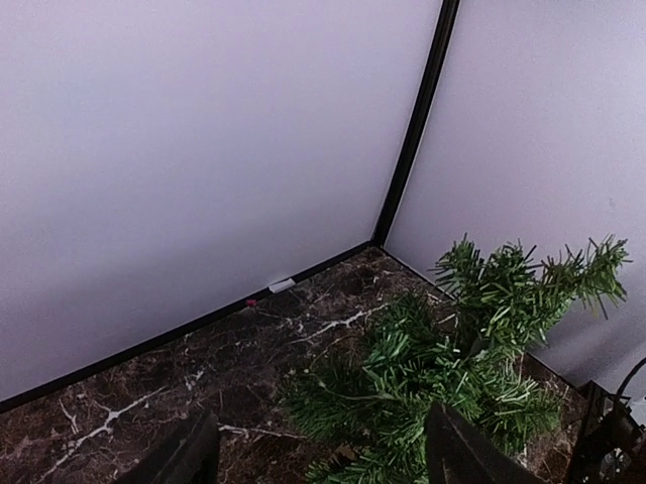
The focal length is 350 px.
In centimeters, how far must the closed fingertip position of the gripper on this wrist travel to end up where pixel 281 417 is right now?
45.8

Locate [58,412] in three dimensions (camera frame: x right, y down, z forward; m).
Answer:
(-0.399, 0.264, 0.390)

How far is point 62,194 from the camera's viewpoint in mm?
346

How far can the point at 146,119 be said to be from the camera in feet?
1.256

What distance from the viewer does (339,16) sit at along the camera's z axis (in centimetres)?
49.2

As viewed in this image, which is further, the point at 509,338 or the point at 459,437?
the point at 509,338

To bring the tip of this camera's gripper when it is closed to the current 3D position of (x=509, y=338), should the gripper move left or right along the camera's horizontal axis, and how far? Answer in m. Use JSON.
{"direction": "right", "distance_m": 0.133}

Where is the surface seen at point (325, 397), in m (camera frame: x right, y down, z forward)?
(0.011, 0.152, 0.317)

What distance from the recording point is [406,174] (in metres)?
0.890

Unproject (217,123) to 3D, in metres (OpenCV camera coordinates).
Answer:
(-0.138, -0.171, 0.462)

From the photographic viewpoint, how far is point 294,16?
0.438 metres

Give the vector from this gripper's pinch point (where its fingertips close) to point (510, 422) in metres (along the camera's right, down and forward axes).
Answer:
(0.148, 0.084, 0.119)

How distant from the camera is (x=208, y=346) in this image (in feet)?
1.892

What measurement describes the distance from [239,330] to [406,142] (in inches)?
23.90

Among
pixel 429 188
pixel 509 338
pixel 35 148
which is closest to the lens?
pixel 509 338

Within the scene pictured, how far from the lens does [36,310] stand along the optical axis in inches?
15.00

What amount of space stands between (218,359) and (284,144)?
0.385 meters

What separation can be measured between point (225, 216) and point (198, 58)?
0.869 feet

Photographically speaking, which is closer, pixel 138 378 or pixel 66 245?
pixel 66 245

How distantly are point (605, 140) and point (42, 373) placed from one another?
3.727ft

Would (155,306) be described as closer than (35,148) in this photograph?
No

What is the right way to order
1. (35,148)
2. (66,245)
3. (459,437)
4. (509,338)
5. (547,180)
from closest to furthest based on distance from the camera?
(459,437) → (509,338) → (35,148) → (66,245) → (547,180)

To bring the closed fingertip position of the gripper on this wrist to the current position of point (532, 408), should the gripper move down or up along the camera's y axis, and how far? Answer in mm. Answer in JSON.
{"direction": "down", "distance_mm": 71}

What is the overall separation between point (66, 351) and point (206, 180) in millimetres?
369

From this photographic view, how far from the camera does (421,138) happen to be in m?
0.840

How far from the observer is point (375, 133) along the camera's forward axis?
74.5cm

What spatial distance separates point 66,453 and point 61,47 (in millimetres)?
526
